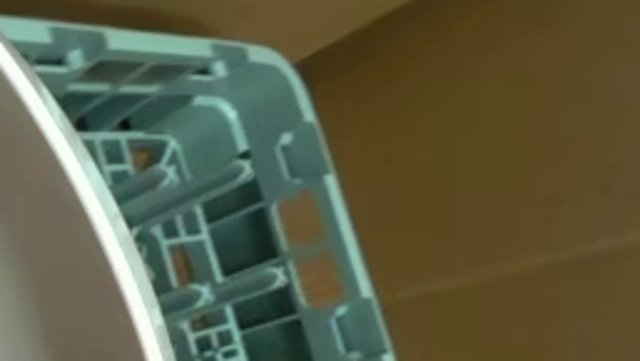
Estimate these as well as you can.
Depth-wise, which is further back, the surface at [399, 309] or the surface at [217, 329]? The surface at [399, 309]
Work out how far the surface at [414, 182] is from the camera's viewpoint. About 58.6 cm
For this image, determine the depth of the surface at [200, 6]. About 42.9 cm
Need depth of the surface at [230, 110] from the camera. About 42.9 cm
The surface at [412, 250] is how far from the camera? About 58.9 cm
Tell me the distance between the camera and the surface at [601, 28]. About 51.2 cm
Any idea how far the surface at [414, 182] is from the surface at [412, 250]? About 4.8 cm
